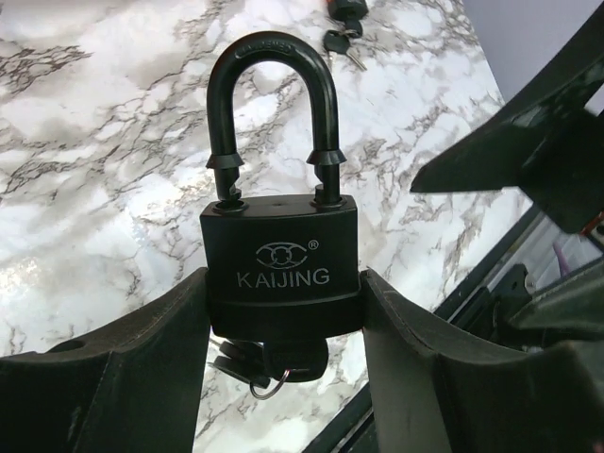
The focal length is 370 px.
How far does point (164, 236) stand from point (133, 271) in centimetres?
3.5

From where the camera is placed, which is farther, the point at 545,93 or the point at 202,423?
the point at 202,423

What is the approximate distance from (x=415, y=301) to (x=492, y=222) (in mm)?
200

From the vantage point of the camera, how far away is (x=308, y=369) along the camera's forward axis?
14.4 centimetres

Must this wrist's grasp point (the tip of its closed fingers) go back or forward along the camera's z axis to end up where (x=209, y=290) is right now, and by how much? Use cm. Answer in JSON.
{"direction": "back", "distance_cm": 2.0}

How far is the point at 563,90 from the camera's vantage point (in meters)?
0.16

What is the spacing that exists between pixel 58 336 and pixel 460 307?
0.43 m

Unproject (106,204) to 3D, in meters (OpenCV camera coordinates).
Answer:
(-0.148, -0.020, 0.275)

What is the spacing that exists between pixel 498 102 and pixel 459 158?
51.9cm

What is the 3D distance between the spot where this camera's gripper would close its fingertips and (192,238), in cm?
17.8

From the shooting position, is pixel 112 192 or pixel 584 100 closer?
pixel 584 100

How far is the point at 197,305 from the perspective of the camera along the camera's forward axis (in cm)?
11.5

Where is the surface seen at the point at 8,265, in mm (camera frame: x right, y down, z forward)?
(-194, 23, 239)

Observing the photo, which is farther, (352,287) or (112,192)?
(112,192)

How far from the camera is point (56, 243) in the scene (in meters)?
0.26

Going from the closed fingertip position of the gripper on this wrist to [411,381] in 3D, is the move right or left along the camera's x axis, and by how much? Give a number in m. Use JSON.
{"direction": "right", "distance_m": 0.028}

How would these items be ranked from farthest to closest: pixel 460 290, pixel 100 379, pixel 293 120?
pixel 460 290, pixel 293 120, pixel 100 379

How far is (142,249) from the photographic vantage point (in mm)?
284

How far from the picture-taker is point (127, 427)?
7.1 cm

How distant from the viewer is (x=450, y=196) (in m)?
0.49

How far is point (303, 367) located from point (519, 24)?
654 millimetres

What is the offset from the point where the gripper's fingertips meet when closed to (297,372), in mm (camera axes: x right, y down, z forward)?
(4, 37, -5)

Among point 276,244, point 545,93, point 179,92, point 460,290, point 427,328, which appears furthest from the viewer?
point 460,290

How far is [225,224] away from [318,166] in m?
0.04

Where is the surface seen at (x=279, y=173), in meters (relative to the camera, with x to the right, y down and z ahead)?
(-0.024, -0.056, 0.357)

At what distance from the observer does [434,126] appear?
493 mm

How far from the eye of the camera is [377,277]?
0.13 m
